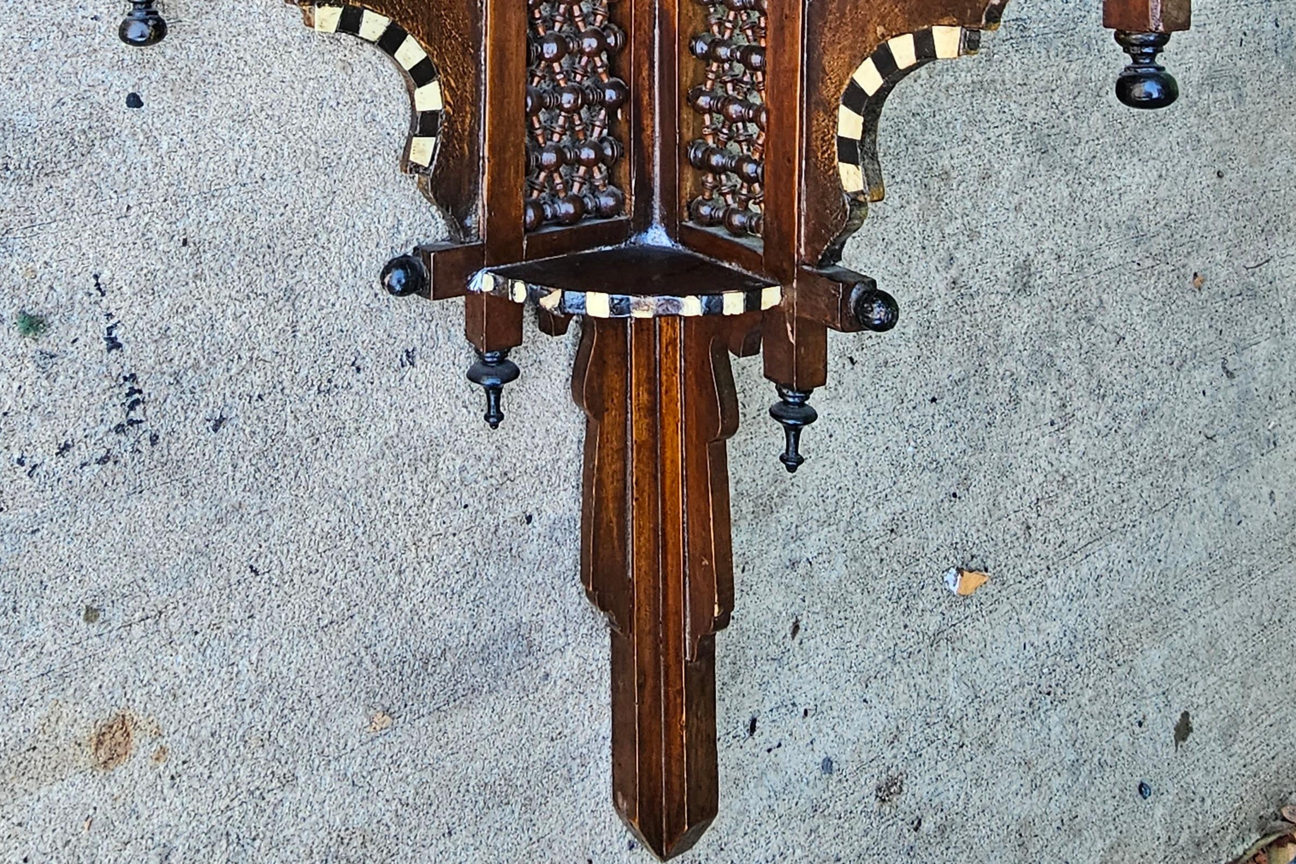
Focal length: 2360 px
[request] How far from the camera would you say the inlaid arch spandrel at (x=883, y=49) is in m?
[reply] roughly 1.195 m
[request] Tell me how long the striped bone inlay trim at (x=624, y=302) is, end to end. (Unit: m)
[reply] roughly 0.151 m
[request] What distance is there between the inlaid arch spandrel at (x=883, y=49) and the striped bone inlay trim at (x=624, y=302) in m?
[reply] roughly 0.185 m
